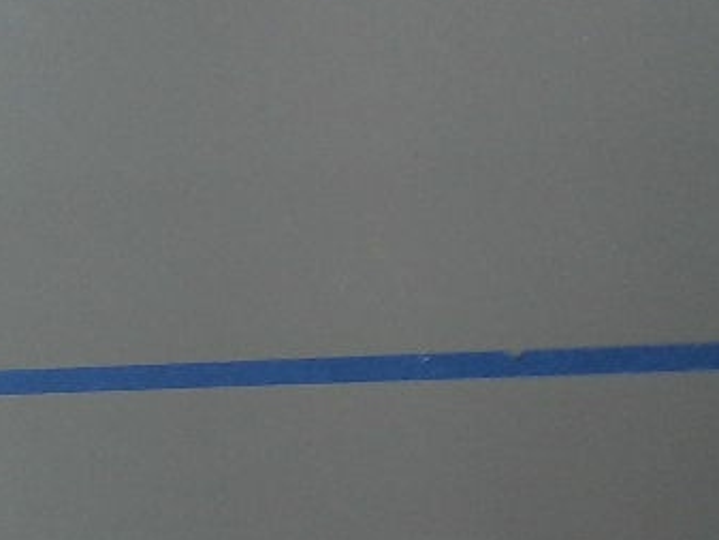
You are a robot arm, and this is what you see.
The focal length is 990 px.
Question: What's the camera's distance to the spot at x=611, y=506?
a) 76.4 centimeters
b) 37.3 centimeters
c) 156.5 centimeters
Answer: b) 37.3 centimeters

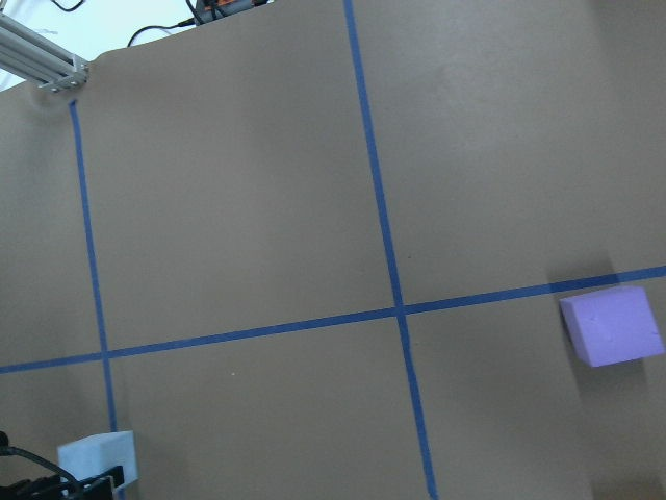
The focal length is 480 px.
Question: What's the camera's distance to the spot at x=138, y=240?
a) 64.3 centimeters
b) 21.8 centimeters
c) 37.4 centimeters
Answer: a) 64.3 centimeters

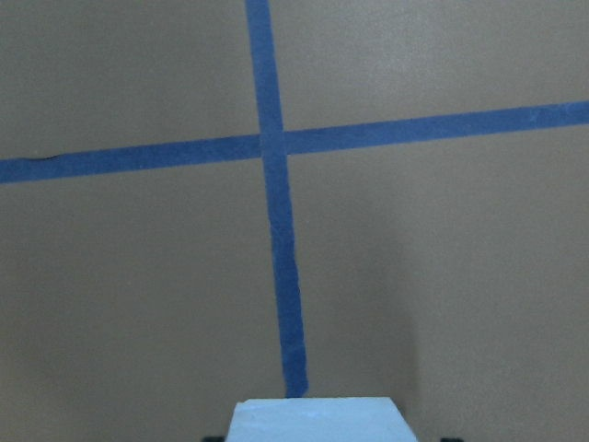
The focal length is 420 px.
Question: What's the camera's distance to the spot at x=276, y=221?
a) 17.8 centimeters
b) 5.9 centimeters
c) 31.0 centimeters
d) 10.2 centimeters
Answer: a) 17.8 centimeters

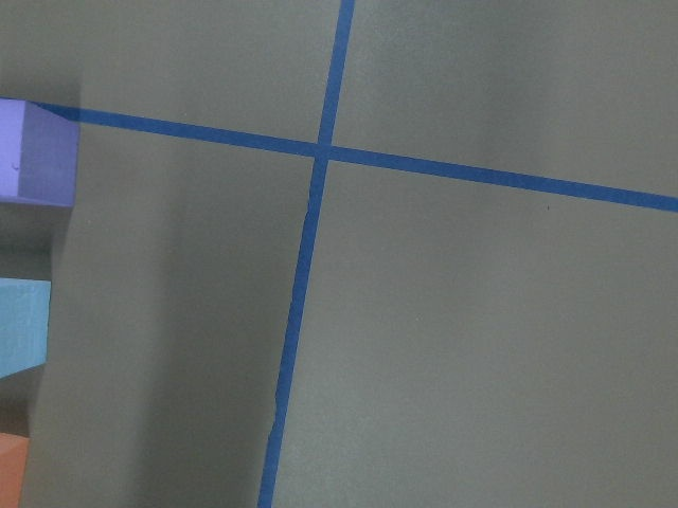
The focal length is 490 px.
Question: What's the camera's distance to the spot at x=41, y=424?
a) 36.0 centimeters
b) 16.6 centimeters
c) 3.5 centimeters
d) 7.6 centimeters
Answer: a) 36.0 centimeters

